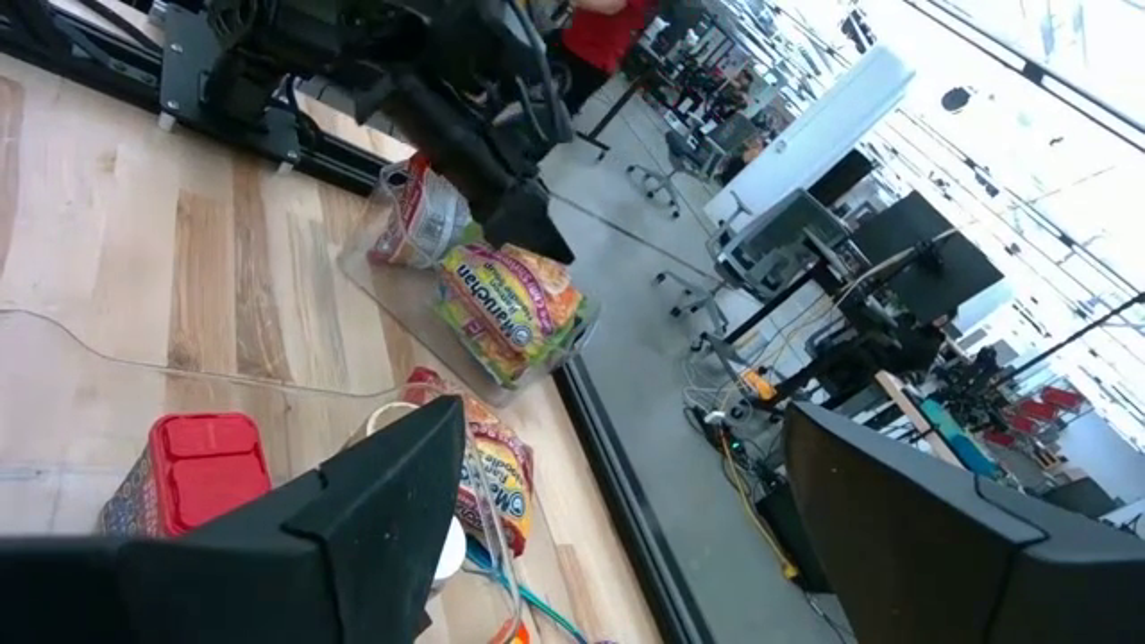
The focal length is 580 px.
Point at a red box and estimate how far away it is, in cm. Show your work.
Pixel: (197, 474)
Edges: (128, 477), (267, 472)
Span in pixels = √((267 - 128)² + (477 - 472)²) = 139 px
Real span ≈ 6.8 cm
Distance from the camera = focal length × real span / span in pixels = 580 × 6.8 / 139 = 28.4 cm
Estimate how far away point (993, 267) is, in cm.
291.6
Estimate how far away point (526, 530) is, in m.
0.47
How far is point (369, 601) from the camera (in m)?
0.07
